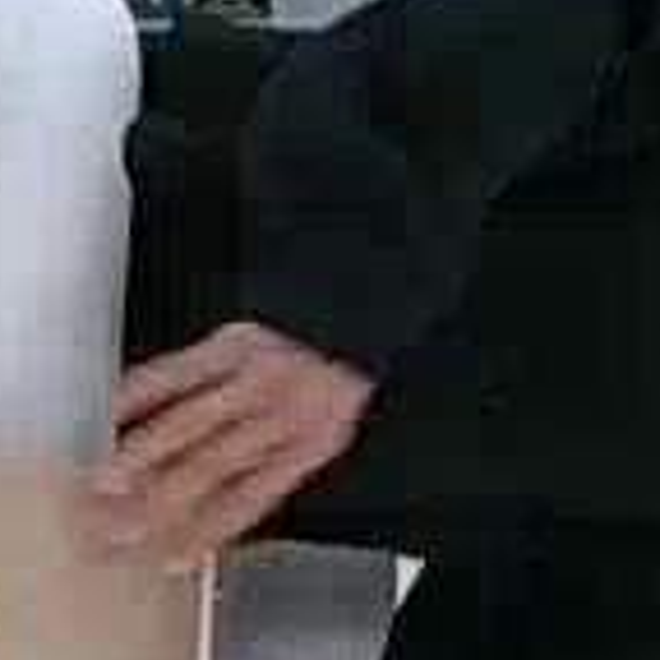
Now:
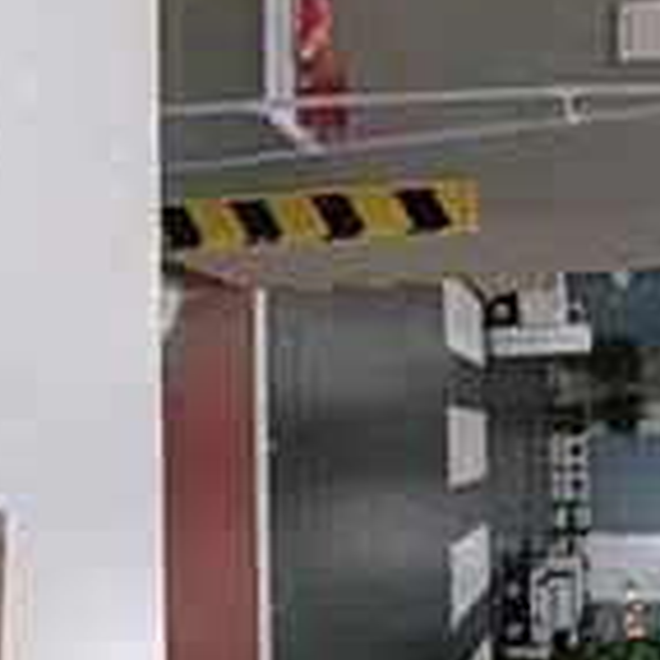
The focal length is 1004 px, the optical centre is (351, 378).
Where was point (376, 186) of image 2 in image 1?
hidden
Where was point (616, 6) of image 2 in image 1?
hidden
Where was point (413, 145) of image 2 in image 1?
hidden
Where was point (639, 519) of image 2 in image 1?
out of view
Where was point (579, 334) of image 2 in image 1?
hidden
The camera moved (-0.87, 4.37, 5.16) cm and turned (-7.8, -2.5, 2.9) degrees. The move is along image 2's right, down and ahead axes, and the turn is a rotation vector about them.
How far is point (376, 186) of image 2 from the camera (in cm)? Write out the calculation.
Same point in image 1: hidden, so can't triangulate
Depth ~ 215.4 cm
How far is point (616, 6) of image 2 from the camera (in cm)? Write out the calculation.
Same point in image 1: hidden, so can't triangulate
Depth ~ 205.0 cm
